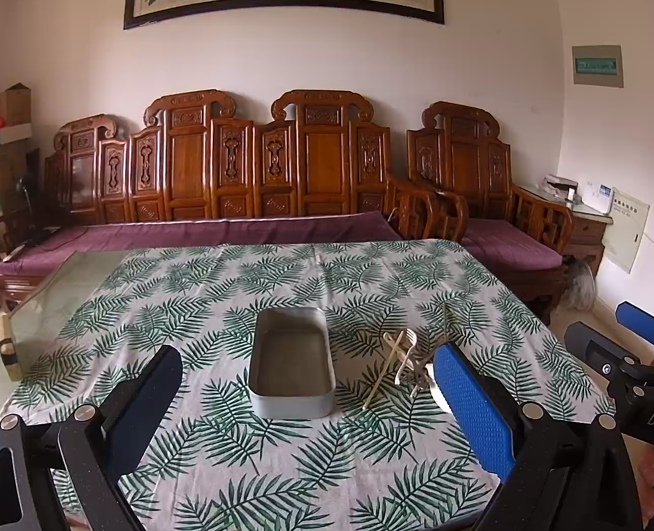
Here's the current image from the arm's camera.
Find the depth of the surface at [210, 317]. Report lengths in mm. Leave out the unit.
605
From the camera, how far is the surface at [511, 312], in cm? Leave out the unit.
64.7
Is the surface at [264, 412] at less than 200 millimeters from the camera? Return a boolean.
False
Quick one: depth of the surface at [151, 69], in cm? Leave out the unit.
123.6
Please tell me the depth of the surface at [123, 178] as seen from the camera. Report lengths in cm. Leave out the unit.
139.0
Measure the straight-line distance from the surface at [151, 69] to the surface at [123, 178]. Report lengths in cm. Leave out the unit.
63.6
